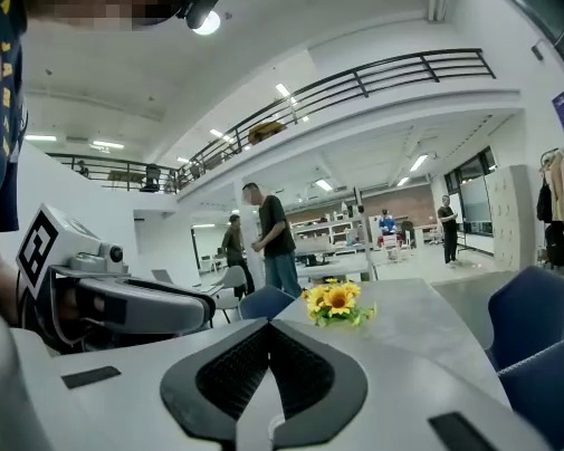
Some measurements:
[request] Find the real distance, not the image one, between pixel <166, 201> and pixel <192, 175>. Give it in meters. Return JSON.
[reply] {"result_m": 1.05}
[request] Find the real distance, not the image one, between pixel <393, 247> and pixel <192, 86>. Give it in meters. Return JSON.
[reply] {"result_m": 7.18}
[request] Find the real distance, not the image one, between pixel <350, 123> and pixel <331, 325>. Give it in meters. Return JSON.
[reply] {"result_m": 2.73}
[request] How far is pixel <192, 175> from me, looking through this camera? Give it in meters. Return JSON.
[reply] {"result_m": 4.42}
[request] Pixel <166, 201>: more than 6 metres from the lens or not? Return JSON.
[reply] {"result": false}
[request] Work out how far pixel <255, 305> is from the camera's viewpoint. Give it in meters. Return JSON.
[reply] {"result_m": 0.77}
[request] Is pixel <393, 247> at a shallower depth than pixel <350, 123>? Return JSON.
[reply] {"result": false}
[request] Please verify whether the lens is less than 2 metres from pixel <192, 86>. Return JSON.
[reply] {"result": false}
